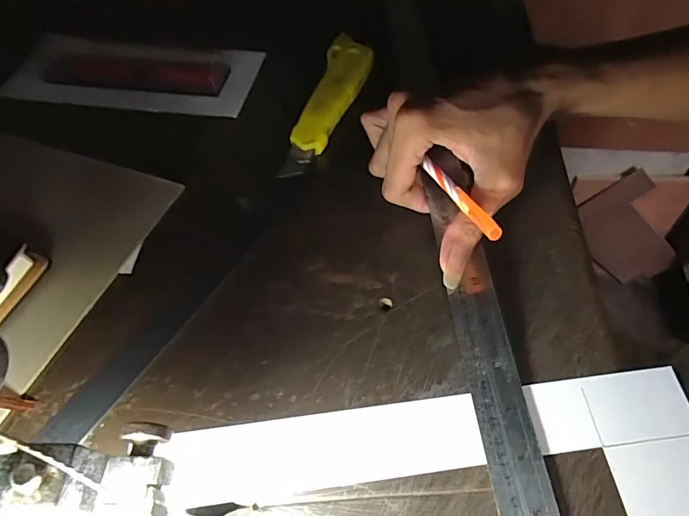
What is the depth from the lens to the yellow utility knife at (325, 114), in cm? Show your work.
Edges: (349, 35), (284, 178)
Real span parallel to the image plane ≈ 12.8 cm
Span in the image = √((349 − 284)² + (178 − 35)²) = 157 px
Focal length ≈ 450 px
Depth = focal length × real span ÷ span in the image = 450 × 12.8 ÷ 157 = 36.7 cm
